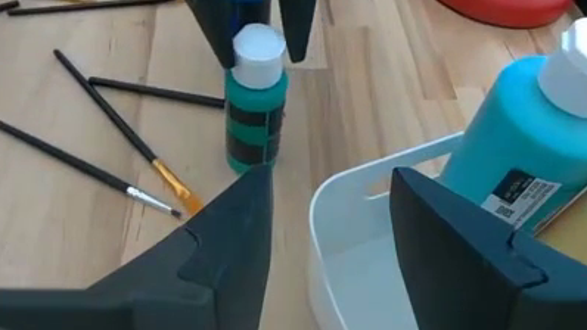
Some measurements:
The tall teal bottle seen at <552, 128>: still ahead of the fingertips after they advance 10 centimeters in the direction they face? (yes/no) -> no
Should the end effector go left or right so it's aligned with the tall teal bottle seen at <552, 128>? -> right
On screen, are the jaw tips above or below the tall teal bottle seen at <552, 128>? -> below
